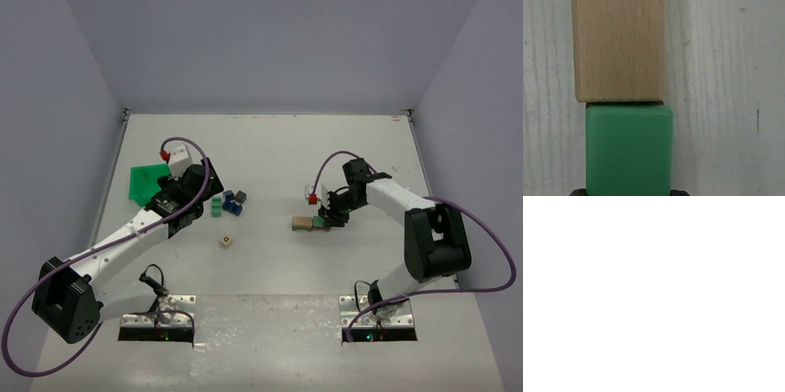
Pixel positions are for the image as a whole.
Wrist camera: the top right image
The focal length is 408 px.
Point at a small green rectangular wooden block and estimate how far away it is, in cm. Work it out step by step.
Pixel: (627, 180)
Opposite edges: (586, 186), (670, 186)
Size in the image = 670 - 586 = 84 px
Real size ≈ 2.9 cm
Depth = focal length · real size / size in the image = 408 · 2.9 / 84 = 14.1 cm
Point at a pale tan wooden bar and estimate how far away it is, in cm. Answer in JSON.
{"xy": [618, 3], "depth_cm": 12.8}
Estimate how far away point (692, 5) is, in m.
0.17
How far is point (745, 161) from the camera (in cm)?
18.1
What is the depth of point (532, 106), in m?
0.18
